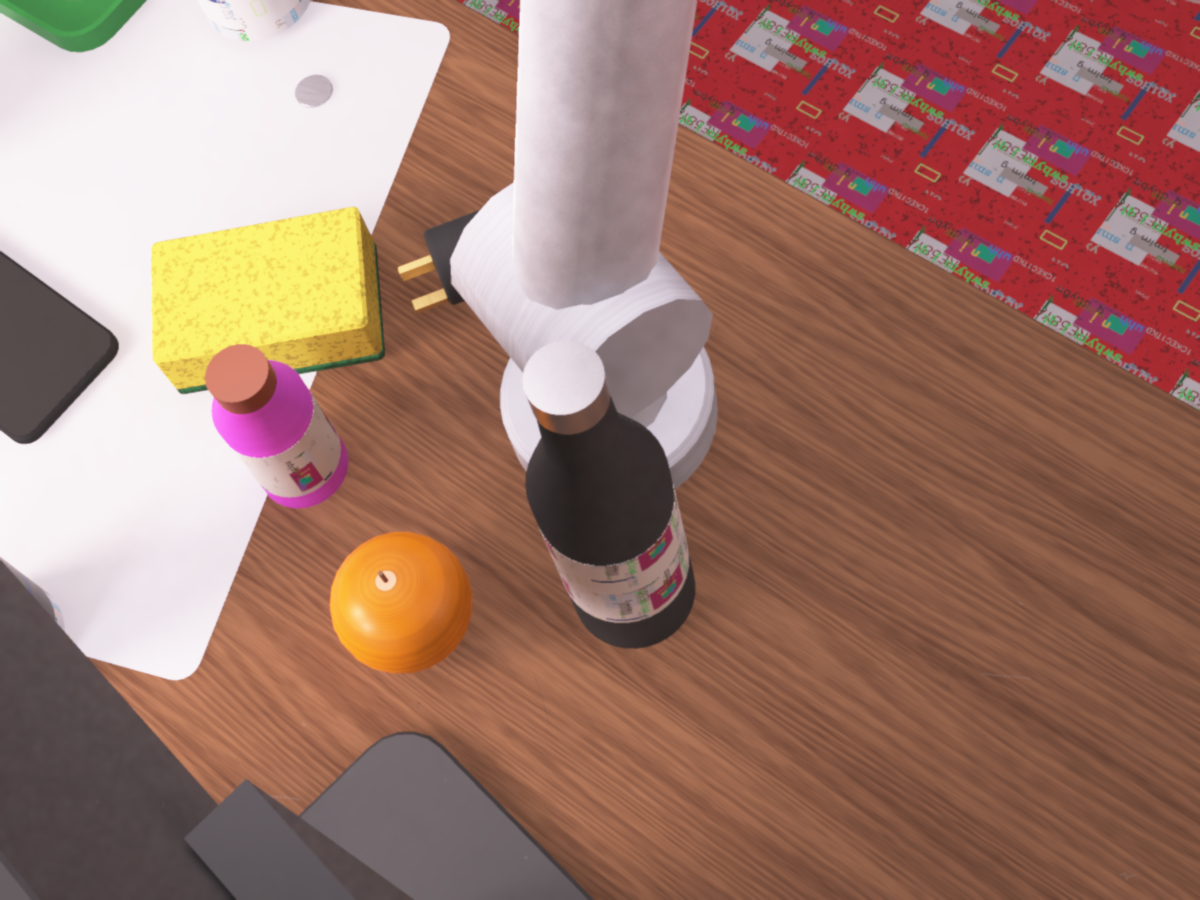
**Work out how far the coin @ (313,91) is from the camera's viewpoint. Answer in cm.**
96.0 cm

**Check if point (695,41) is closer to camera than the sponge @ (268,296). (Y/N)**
N

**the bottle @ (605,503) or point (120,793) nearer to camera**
point (120,793)

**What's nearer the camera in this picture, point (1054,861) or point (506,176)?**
point (1054,861)

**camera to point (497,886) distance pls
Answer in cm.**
75.4 cm

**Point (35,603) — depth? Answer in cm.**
69.4 cm

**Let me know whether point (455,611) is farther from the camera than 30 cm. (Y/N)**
Y

